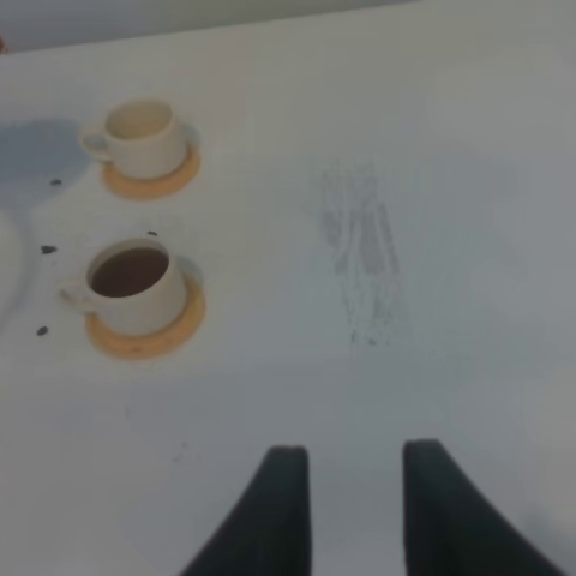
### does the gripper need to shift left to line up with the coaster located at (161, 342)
Yes

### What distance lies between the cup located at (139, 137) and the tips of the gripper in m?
0.446 m

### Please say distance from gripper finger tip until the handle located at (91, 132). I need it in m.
0.447 m

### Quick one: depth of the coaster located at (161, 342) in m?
0.422 m

